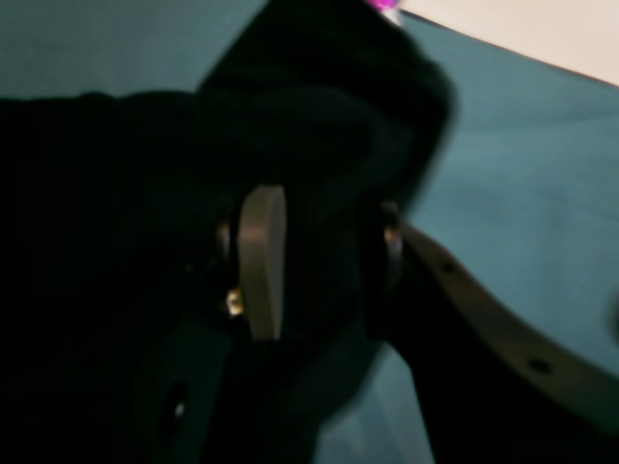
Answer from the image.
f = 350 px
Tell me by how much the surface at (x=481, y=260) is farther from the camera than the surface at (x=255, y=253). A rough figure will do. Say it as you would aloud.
twelve centimetres
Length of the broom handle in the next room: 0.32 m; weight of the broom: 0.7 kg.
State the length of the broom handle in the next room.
0.32 m
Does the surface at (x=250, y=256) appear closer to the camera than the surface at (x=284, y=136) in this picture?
yes
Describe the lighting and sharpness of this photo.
The photo is dim and blurry, with little detail visible in the dark areas.
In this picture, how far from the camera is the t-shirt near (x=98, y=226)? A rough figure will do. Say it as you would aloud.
nineteen centimetres
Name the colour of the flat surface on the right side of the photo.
Dull blue-green
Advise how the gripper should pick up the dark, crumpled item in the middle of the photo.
Pinch a raised fold of it between the jaws and lift it slowly.
